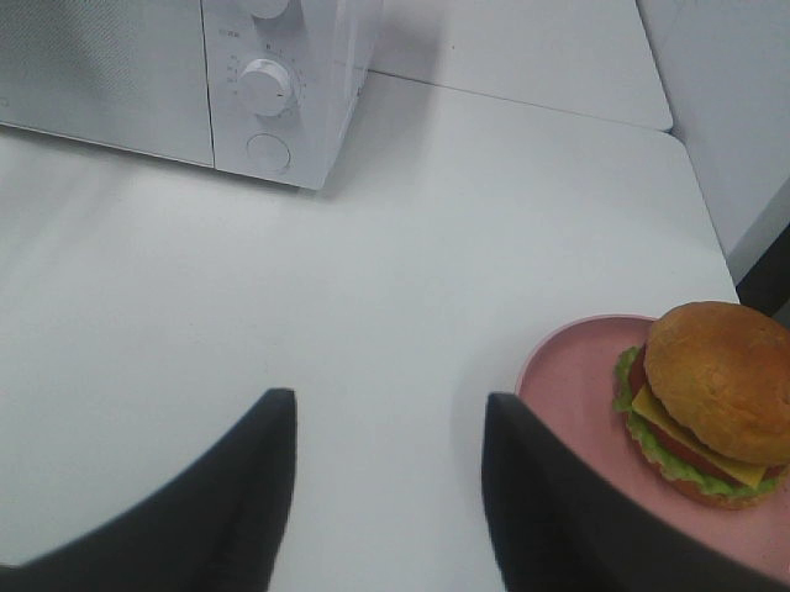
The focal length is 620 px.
the round button located at 267,151 width (centimetres): 3.3
the round button located at 267,151 distance to camera (centimetres): 49.7
estimated 3D distance, the pink plate located at 565,382 to the round button located at 267,151 (centimetres): 28.9
